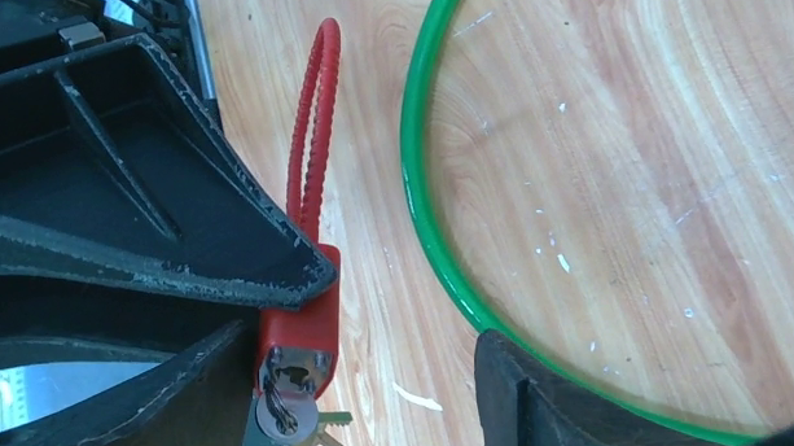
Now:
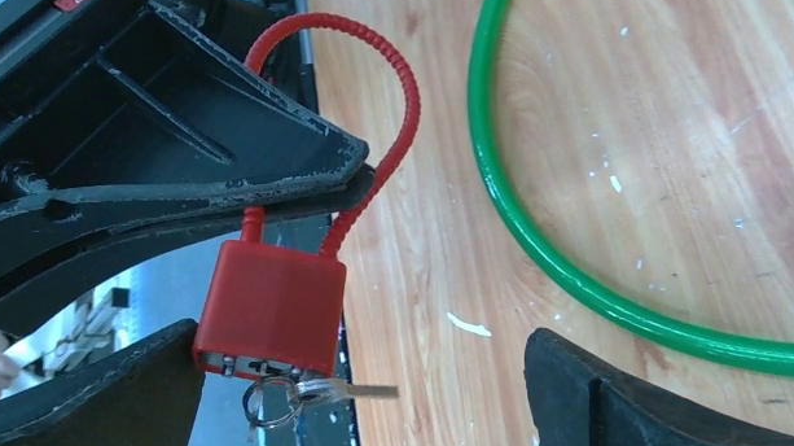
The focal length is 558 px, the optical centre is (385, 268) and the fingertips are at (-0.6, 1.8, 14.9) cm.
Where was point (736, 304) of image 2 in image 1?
[690, 391]
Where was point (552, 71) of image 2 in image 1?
[489, 140]
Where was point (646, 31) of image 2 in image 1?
[585, 110]
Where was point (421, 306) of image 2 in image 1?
[363, 374]
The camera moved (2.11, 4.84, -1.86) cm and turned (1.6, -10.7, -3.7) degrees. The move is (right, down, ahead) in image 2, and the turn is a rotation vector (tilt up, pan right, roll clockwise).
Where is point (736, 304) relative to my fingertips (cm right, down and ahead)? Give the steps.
Match in image 1: (690, 391)
Lens distortion: small
Corrected for the turn = (690, 391) rotated by (-1.6, 10.7, 3.7) degrees = (835, 451)
Shift in y = 451 − 304 = 147 px
Pixels from centre = 451 − 268 = 183 px
Depth = (focal length × move down − pixels from centre × move ahead) / shift = (558 × 4.84 − 183 × (-1.86)) / 147 = (2700.72 − (-340.38)) / 147 = 3041.1 / 147 = 20.7 cm
Right of the camera ≈ 13.2 cm
Down from the camera ≈ 1.3 cm
From the fingertips = (right, down, depth) − fingertips = (13.2, 1.3, 20.7) − (-0.6, 1.8, 14.9) = (13.8, -0.5, 5.8) cm
Between the fingers? no
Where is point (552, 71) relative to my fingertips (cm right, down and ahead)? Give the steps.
Match in image 1: (489, 140)
Lens distortion: small
Corrected for the turn = (489, 140) rotated by (-1.6, 10.7, 3.7) degrees = (609, 160)
Shift in y = 160 − 71 = 89 px
Pixels from centre = 160 − 268 = -108 px
Depth = (focal length × move down − pixels from centre × move ahead) / shift = (558 × 4.84 − (-108) × (-1.86)) / 89 = (2700.72 − 200.88) / 89 = 2499.84 / 89 = 28.1 cm
Right of the camera = (x − centre x) × depth / focal length = (552 − 385) × 28.1 / 558 = 8.4 cm
Down from the camera = (y − centre y) × depth / focal length = (71 − 268) × 28.1 / 558 = -9.9 cm
From the fingertips = (right, down, depth) − fingertips = (8.4, -9.9, 28.1) − (-0.6, 1.8, 14.9) = (9.0, -11.7, 13.2) cm
Between the fingers? no
